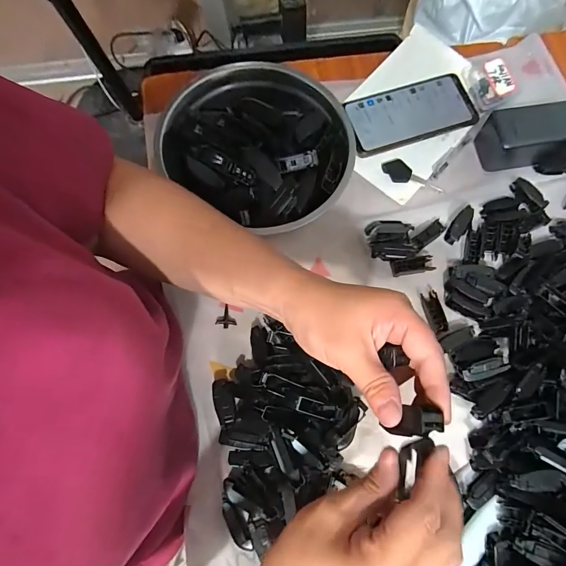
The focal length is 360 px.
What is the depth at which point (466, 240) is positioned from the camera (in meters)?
0.412

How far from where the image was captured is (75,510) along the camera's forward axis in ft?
0.616

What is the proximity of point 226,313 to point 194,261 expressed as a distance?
5.51 inches

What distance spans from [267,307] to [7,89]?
7.80 inches

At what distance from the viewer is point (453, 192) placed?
43.6cm

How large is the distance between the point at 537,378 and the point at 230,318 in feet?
1.066

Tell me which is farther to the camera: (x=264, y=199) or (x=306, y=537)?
(x=264, y=199)

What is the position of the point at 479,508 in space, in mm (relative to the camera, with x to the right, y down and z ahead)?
(190, 218, 309)

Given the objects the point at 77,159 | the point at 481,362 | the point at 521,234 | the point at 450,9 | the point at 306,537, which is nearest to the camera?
the point at 306,537

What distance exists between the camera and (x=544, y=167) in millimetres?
431

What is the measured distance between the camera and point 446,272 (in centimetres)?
40.9

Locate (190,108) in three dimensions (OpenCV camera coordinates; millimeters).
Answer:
(-96, -189, 442)

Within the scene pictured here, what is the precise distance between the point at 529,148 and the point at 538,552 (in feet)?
1.412

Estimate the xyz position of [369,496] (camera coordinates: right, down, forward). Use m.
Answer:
(0.049, 0.121, 0.189)

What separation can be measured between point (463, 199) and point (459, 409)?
25.0 cm

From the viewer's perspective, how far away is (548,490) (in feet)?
0.932

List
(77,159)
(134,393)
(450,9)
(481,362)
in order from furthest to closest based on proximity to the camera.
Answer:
(450,9)
(481,362)
(77,159)
(134,393)

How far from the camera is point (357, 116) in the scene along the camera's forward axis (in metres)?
0.469

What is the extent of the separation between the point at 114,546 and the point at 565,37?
2.428 feet

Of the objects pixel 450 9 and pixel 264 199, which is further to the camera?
pixel 450 9

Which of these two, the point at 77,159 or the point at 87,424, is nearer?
the point at 87,424

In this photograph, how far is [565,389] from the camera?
12.36 inches

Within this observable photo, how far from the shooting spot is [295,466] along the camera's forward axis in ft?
1.059
